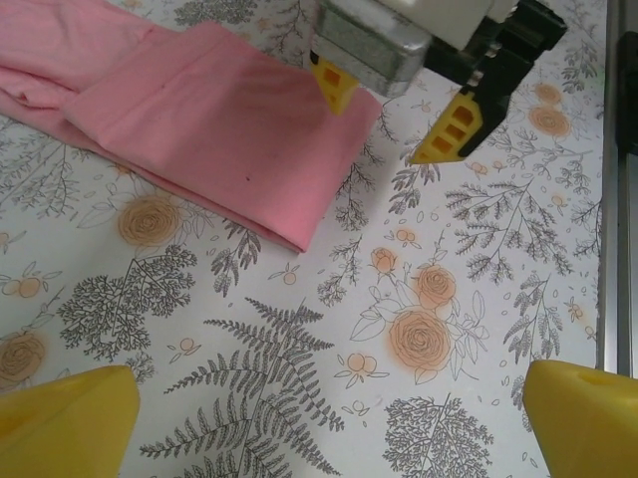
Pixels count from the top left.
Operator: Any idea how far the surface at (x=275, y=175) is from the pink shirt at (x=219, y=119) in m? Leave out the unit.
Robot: 0.070
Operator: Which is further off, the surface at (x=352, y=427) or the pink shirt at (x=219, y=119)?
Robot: pink shirt at (x=219, y=119)
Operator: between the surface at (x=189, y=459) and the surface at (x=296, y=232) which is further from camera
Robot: surface at (x=296, y=232)
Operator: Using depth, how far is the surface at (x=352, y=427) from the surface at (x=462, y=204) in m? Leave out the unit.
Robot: 0.182
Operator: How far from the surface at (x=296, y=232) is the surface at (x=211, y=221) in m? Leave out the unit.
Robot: 0.061
